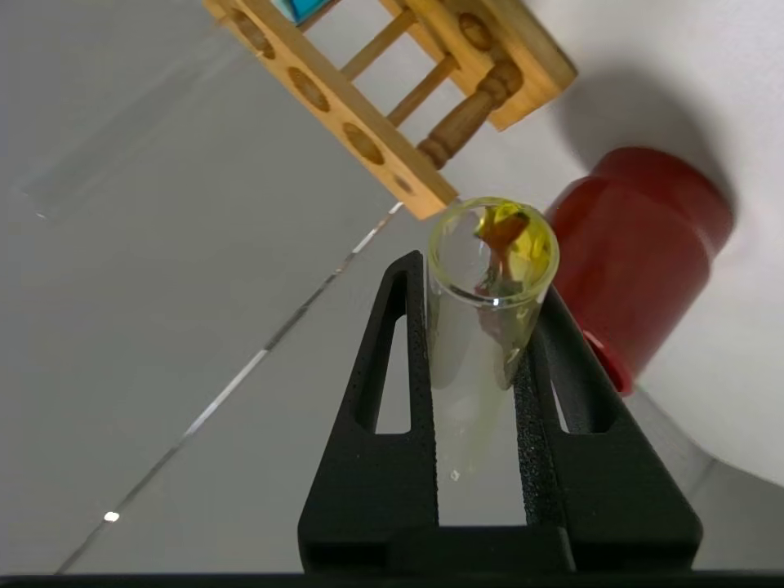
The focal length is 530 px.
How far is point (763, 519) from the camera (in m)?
0.575
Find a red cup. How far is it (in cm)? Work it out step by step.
Position in the image: (642, 219)
Endpoints: (550, 208), (690, 304)
Size in the image = sqrt((690 - 550)^2 + (304 - 208)^2) = 170 px
Real size: about 7.3 cm
Depth = focal length * real size / size in the image = 530 * 7.3 / 170 = 22.8 cm
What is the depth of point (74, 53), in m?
0.370
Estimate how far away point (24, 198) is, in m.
0.367
